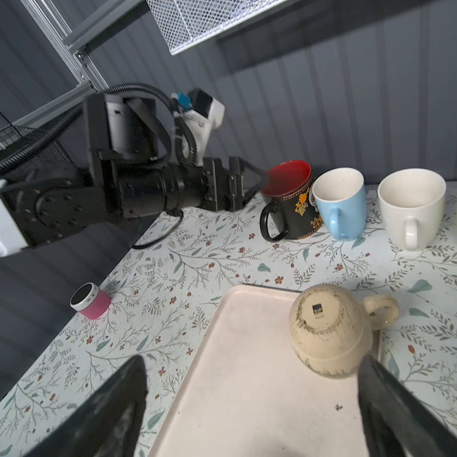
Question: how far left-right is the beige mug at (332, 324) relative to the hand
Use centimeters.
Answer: Right 8.4 cm

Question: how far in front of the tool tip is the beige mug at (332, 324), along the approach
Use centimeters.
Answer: About 14.3 cm

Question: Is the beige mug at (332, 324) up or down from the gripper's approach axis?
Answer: Down

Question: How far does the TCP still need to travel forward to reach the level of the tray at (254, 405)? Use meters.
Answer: About 0.141 m

